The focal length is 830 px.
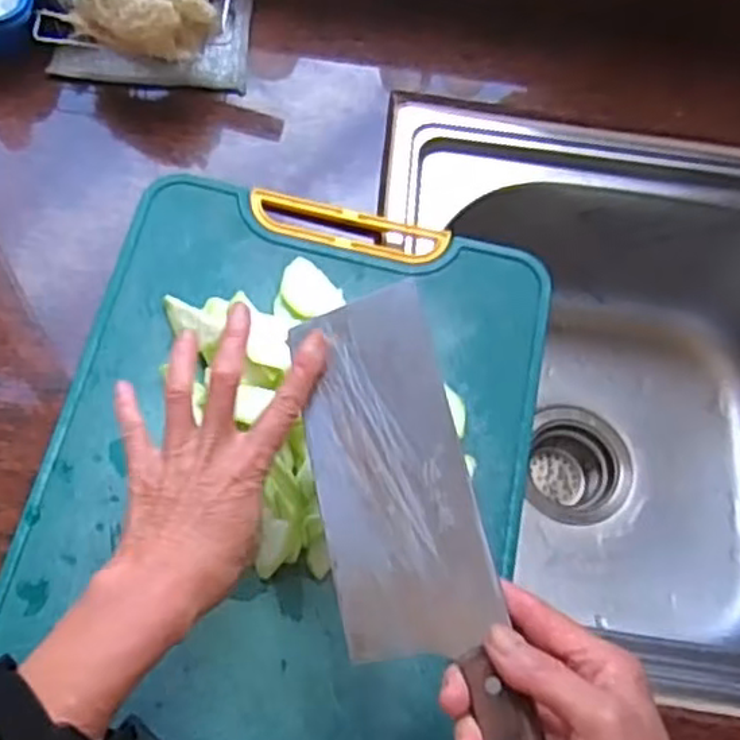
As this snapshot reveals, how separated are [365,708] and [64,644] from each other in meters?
0.199

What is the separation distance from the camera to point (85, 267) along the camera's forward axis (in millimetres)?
561

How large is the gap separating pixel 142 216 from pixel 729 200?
46.7 centimetres

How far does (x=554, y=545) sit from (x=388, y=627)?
1.328 ft

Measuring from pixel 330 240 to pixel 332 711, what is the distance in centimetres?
31.1

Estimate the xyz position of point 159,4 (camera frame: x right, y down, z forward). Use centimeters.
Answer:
(-14.7, -25.3, 55.1)

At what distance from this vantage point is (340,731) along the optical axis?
0.472 m

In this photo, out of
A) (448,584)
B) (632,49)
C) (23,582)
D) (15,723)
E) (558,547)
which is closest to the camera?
(15,723)

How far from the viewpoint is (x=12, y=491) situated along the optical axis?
0.502 metres

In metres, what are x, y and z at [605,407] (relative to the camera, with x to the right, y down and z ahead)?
(0.221, 0.035, 0.832)

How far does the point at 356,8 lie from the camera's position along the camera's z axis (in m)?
0.673

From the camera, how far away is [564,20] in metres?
0.661

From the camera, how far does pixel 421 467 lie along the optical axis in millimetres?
409

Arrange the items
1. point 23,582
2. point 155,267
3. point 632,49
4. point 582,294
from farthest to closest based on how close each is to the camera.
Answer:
point 582,294, point 632,49, point 155,267, point 23,582

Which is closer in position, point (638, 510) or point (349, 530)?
point (349, 530)

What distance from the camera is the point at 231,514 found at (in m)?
0.398

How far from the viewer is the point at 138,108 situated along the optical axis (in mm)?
647

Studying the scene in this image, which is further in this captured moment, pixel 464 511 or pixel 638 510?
pixel 638 510

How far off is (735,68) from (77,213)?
524mm

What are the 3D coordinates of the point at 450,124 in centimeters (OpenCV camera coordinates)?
(6.2, -20.0, 68.0)

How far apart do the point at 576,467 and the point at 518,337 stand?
30.9 cm

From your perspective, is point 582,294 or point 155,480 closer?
point 155,480

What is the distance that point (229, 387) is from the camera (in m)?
0.427
